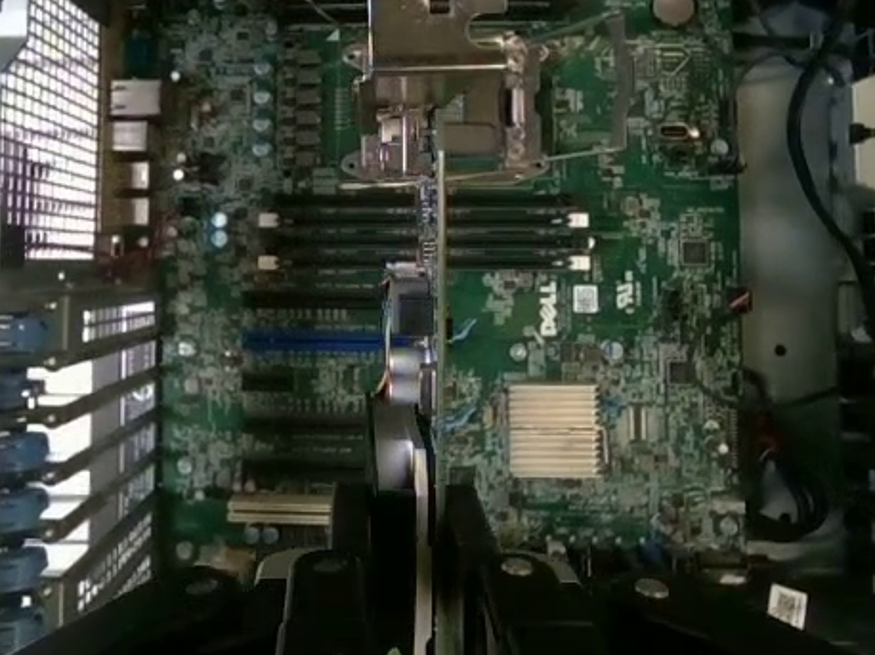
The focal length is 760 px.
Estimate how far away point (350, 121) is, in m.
0.38
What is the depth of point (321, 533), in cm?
36.5
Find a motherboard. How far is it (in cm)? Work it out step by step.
Location: (597, 295)
Endpoints: (155, 258), (738, 235)
Size in pixels = √((738 - 155)² + (258 - 235)²) = 583 px
Actual size ≈ 29.1 cm
Depth = focal length × actual size / size in pixels = 760 × 29.1 / 583 = 37.9 cm
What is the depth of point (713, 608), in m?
0.09
